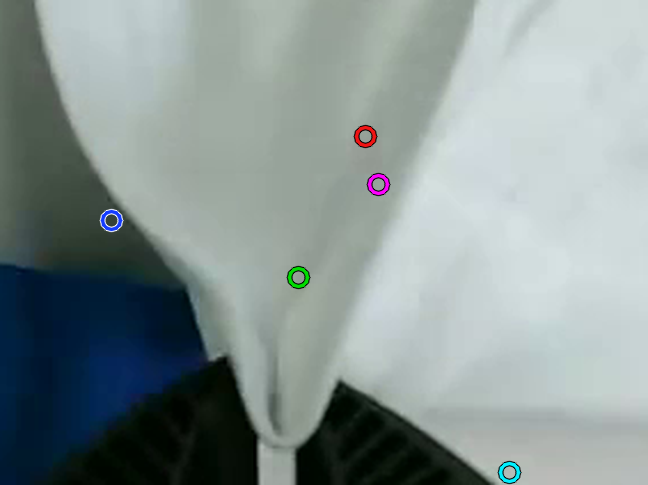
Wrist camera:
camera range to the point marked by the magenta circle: 13.6 cm
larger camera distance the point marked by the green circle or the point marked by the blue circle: the point marked by the blue circle
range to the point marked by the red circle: 13.6 cm
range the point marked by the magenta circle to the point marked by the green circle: 1.6 cm
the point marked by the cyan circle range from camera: 18.9 cm
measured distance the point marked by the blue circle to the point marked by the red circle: 4.7 cm
